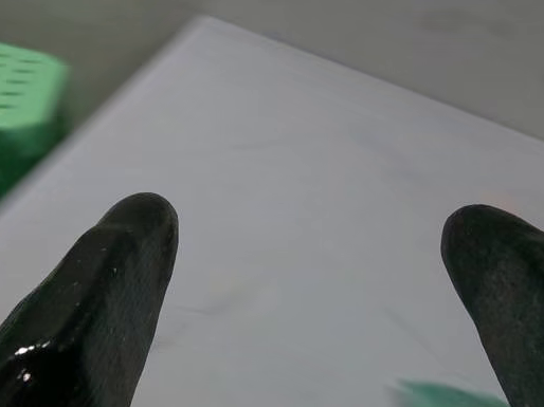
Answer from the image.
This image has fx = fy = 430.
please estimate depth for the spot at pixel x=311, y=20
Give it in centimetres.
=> about 83.4cm
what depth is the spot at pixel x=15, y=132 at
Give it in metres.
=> about 0.499m
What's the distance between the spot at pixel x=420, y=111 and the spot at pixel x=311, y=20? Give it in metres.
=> about 0.284m
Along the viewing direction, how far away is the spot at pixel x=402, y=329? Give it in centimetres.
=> about 22.3cm
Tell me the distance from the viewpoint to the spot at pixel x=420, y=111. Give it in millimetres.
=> about 765mm
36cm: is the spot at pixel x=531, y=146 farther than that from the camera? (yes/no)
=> yes
